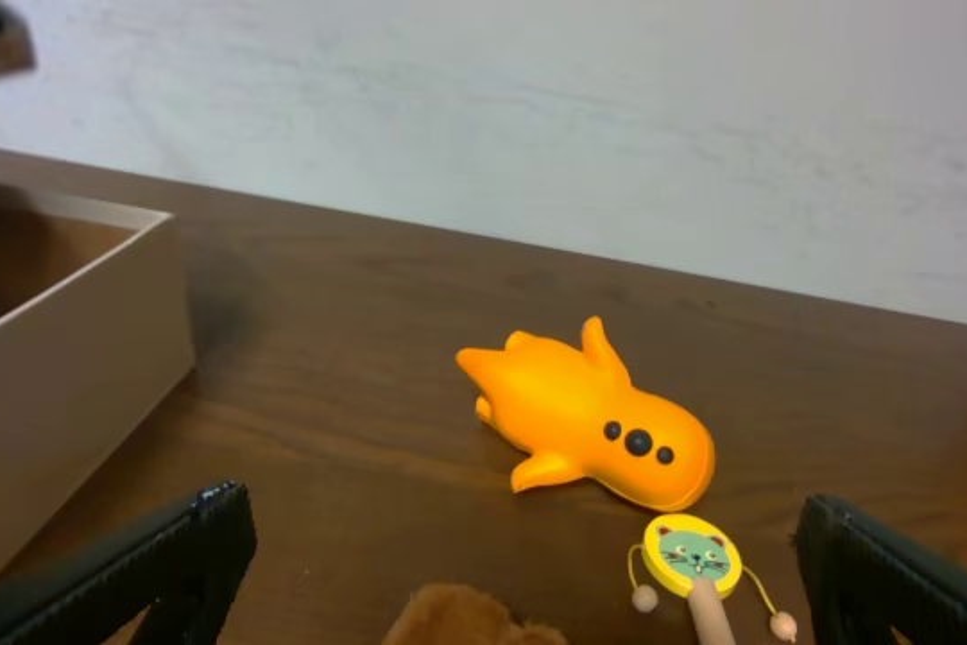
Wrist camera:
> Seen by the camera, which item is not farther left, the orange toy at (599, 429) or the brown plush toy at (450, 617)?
the orange toy
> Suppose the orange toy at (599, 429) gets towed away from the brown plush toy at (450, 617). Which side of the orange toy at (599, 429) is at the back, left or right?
left
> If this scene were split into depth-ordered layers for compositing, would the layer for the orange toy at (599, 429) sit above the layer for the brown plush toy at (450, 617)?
no
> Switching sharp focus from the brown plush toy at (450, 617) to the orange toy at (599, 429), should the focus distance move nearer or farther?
farther
